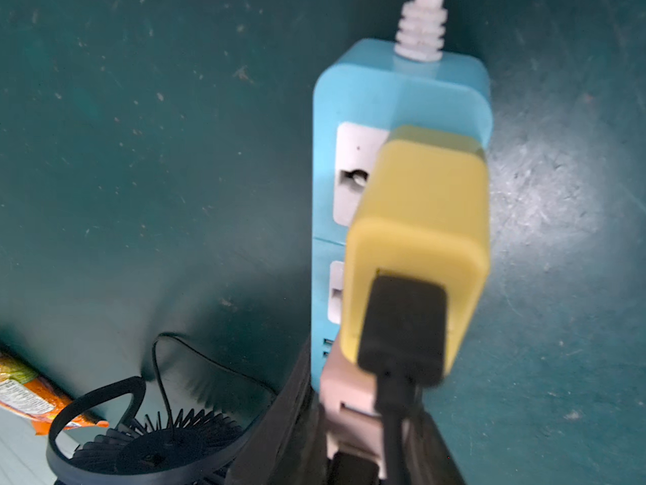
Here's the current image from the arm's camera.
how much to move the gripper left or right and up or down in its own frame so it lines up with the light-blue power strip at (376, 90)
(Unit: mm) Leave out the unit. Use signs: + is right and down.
[4, -81]
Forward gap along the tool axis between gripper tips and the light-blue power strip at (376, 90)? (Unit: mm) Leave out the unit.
32
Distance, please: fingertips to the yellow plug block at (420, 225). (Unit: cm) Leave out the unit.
6.1
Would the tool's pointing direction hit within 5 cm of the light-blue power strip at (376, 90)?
no
